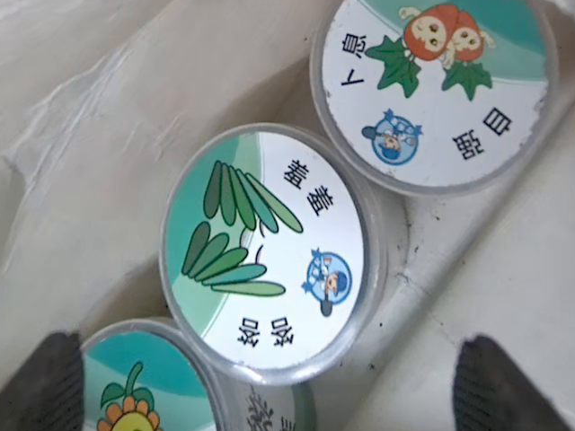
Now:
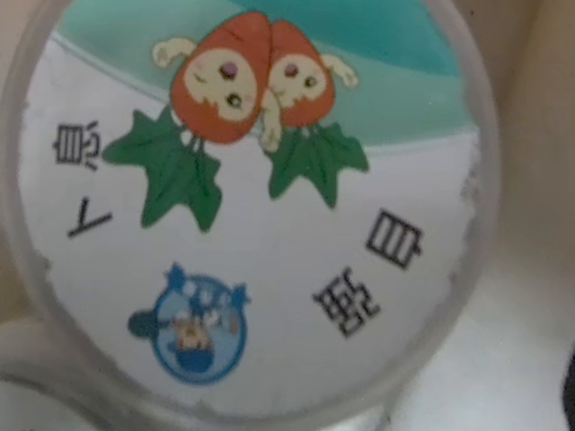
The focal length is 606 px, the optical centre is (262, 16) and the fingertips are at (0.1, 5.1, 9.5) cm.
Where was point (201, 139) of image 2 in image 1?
[414, 55]
